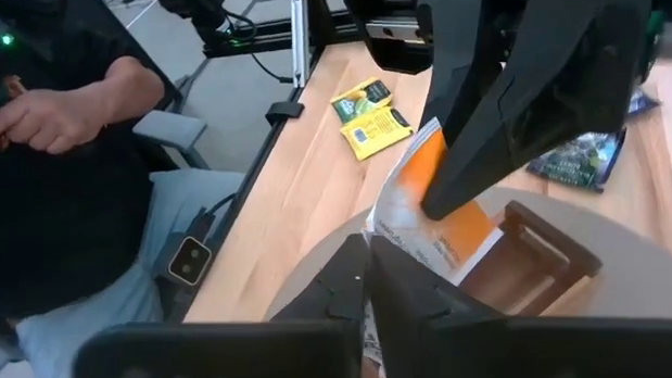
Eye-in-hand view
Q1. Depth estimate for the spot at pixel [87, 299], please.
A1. Approximately 0.626 meters.

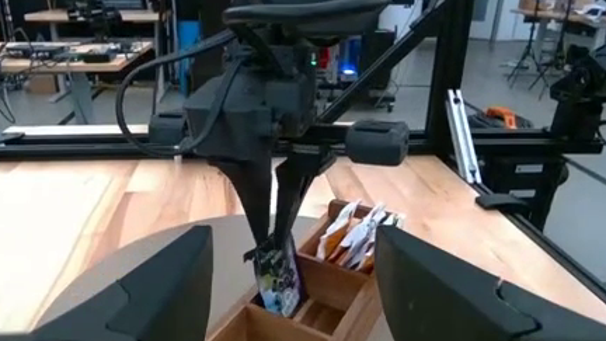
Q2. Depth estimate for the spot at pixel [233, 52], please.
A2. Approximately 0.285 meters.

